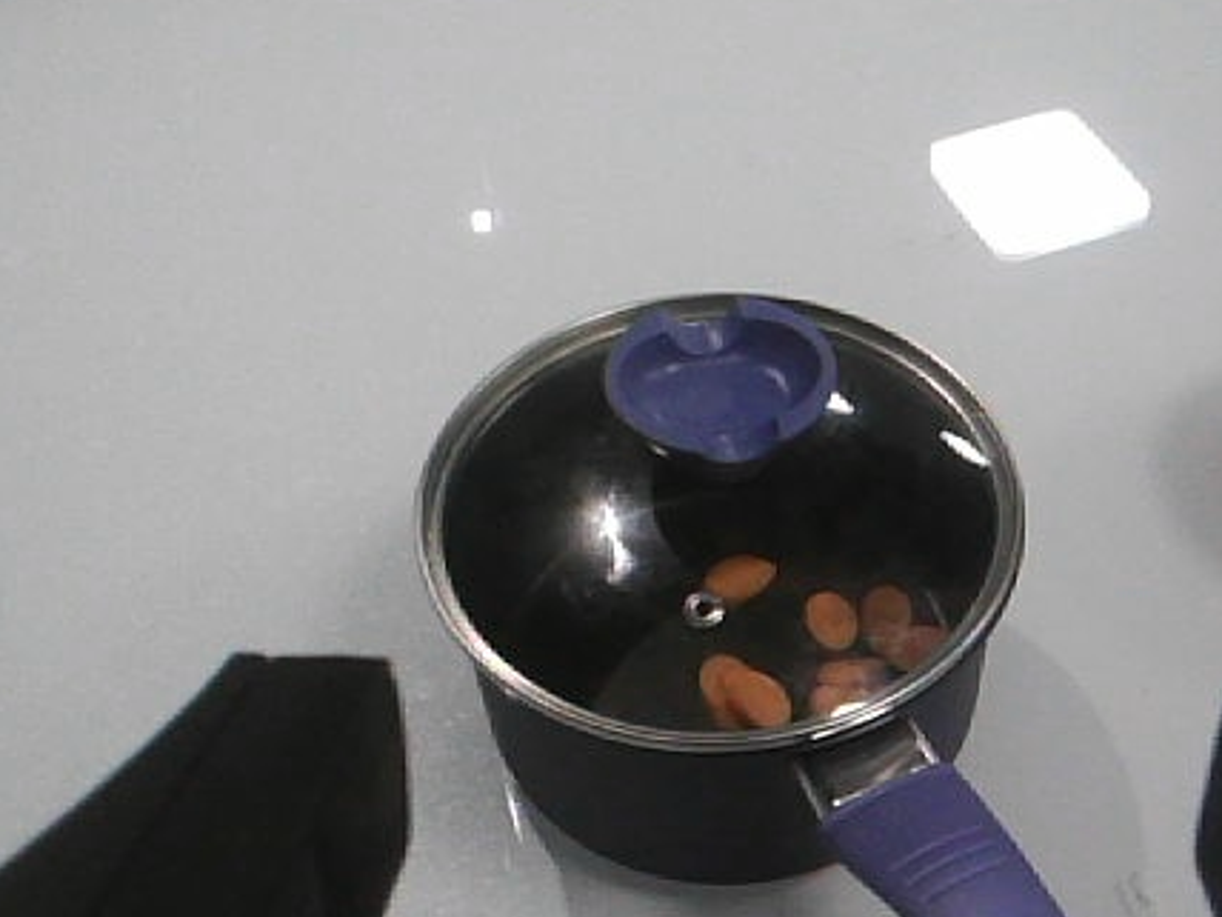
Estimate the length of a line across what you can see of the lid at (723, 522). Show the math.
Actual size ~ 16.9 cm
Edge pixels: (423, 522), (1020, 522)
Apparent size = 1020 - 423 = 597 px
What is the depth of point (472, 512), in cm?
42.0
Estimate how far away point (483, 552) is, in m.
0.417
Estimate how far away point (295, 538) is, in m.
0.503
